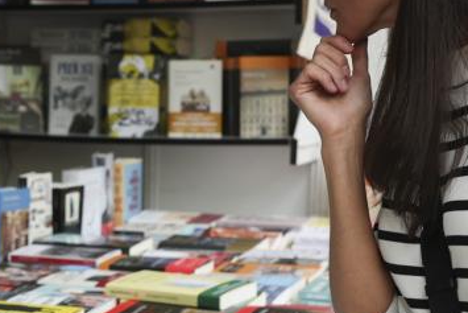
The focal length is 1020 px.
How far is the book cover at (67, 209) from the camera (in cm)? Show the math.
Opposite edges: (68, 184), (66, 234)
Physical size ≈ 14.6 cm
Size in pixels = √((68 − 66)² + (234 − 184)²) = 50 px
Distance = focal length × physical size ÷ size in pixels = 1020 × 14.6 ÷ 50 = 297.8 cm
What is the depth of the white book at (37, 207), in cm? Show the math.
Opposite edges: (35, 171), (45, 237)
Physical size ≈ 19.2 cm
Size in pixels = √((45 − 35)² + (237 − 171)²) = 67 px
Distance = focal length × physical size ÷ size in pixels = 1020 × 19.2 ÷ 67 = 292.3 cm
